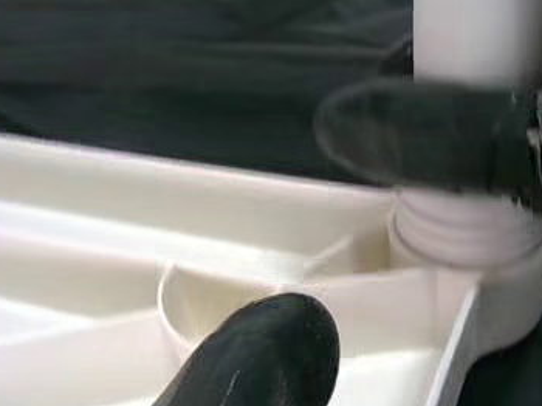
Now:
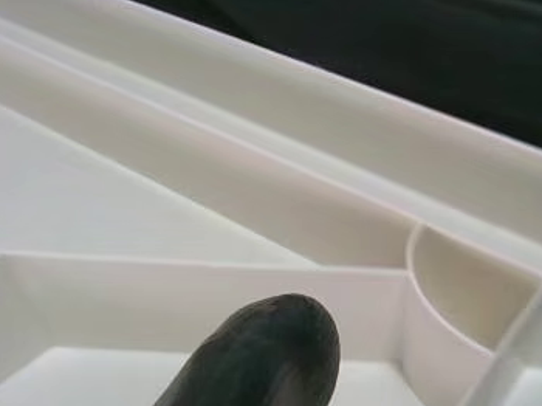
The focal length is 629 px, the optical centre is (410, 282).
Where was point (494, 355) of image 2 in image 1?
hidden
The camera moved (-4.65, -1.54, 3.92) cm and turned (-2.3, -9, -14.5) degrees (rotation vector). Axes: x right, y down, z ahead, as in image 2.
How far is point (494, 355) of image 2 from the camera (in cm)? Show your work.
In image 1: hidden, so can't triangulate
Depth by eye ≈ 14.2 cm
